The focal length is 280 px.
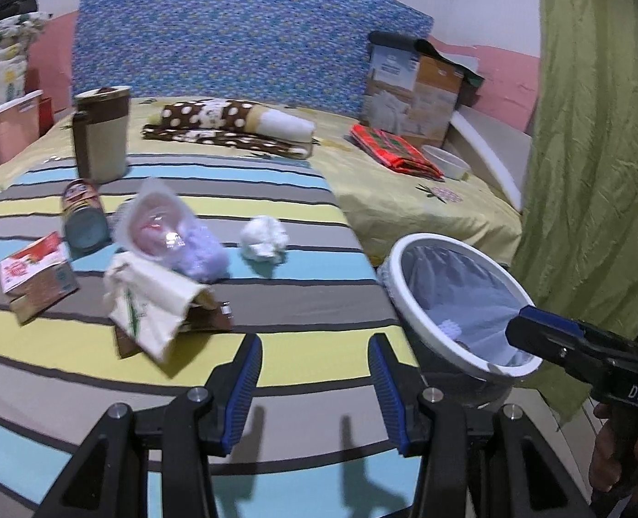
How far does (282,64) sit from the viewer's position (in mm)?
1175

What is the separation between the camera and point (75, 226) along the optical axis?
0.19m

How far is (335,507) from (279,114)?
81.5 cm

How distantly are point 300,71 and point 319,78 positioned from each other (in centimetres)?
11.1

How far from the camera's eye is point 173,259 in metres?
0.21

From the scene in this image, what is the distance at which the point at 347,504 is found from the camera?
0.12 m

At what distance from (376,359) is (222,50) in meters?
1.49

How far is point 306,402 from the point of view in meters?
0.17

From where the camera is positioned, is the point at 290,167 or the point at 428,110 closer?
the point at 290,167

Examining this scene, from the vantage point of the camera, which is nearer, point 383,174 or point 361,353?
point 361,353

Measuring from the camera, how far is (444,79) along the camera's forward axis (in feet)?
3.33

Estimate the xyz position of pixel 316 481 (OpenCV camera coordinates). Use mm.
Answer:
(-1, 127, 126)

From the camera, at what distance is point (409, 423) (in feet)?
0.22

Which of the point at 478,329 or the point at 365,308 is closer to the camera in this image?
the point at 365,308

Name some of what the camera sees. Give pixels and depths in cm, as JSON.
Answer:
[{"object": "striped table", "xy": [272, 365], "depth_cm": 18.4}]

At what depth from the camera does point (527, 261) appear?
0.84 meters

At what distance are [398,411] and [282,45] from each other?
1532 mm

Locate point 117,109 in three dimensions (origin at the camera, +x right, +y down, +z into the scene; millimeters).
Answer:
(-267, -204, 265)
